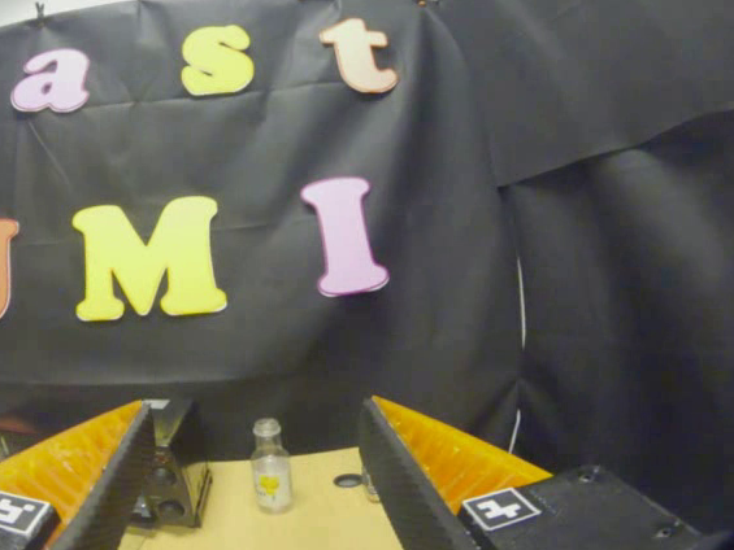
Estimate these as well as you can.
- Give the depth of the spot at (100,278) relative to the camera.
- 81.4 centimeters
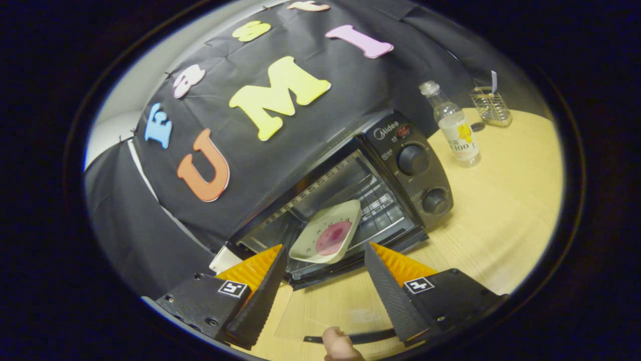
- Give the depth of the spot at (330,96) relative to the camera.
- 50.2 centimeters
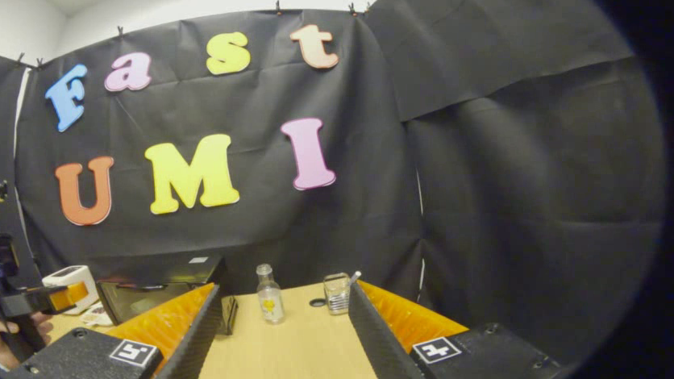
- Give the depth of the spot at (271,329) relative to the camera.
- 57.8 centimeters
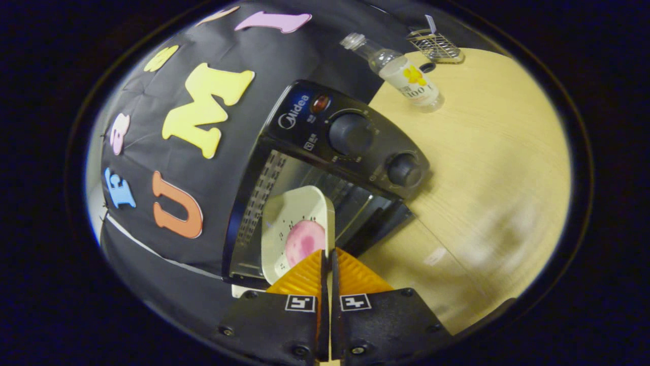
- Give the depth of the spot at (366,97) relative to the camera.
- 47.8 centimeters
